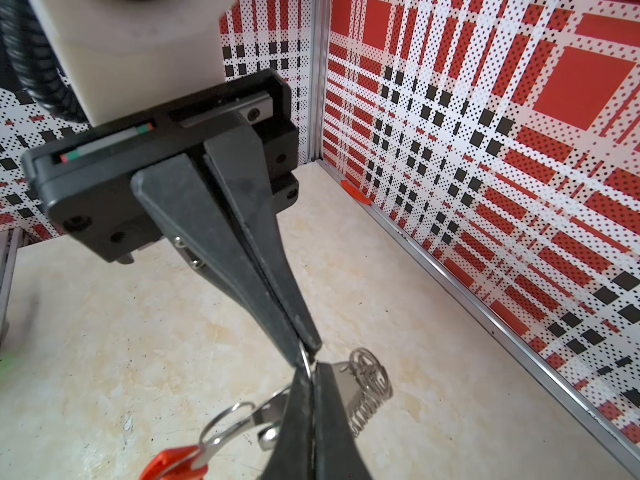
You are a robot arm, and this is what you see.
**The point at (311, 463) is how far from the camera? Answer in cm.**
6.4

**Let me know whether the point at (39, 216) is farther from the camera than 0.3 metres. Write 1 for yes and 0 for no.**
1

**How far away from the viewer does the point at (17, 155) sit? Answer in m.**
0.493

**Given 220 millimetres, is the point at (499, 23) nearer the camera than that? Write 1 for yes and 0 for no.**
0

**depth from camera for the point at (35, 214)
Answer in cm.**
56.6

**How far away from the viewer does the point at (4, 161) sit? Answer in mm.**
490

